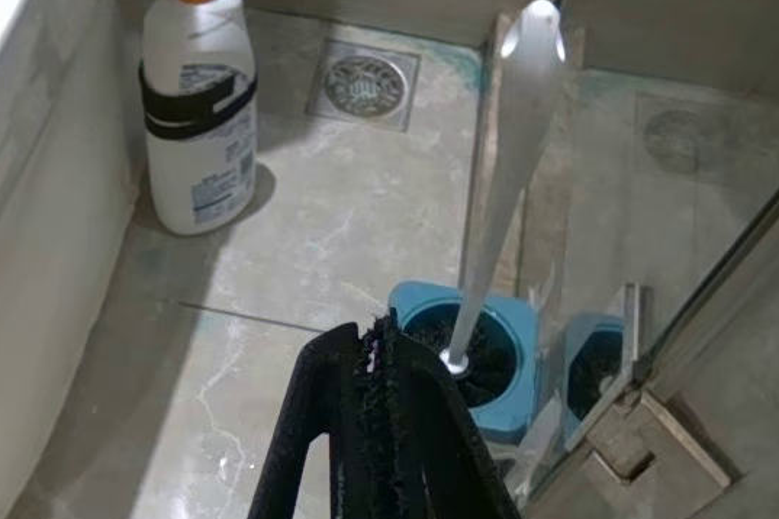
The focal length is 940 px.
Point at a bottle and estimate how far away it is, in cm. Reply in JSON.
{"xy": [195, 99], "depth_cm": 66.0}
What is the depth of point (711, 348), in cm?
35.9
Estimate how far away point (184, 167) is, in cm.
71.3
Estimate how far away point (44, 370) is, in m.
0.700
